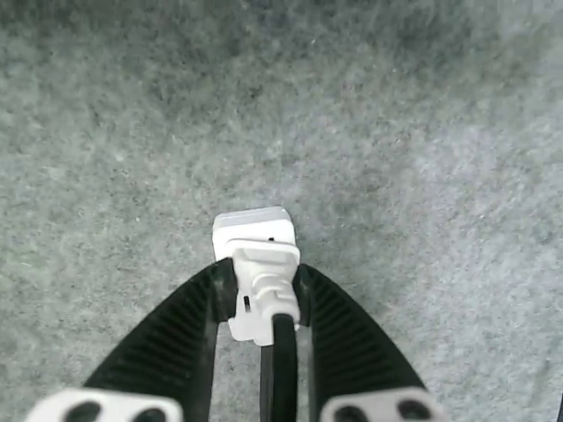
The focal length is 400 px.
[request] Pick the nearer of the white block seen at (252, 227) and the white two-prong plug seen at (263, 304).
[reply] Closer: the white two-prong plug
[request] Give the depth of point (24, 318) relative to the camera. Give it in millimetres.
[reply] About 168 millimetres from the camera.
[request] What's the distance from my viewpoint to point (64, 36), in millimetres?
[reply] Somewhere near 121 millimetres.
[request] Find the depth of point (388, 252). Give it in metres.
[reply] Looks like 0.159 metres.
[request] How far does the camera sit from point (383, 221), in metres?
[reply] 0.153 metres or so.
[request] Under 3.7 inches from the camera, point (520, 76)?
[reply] no
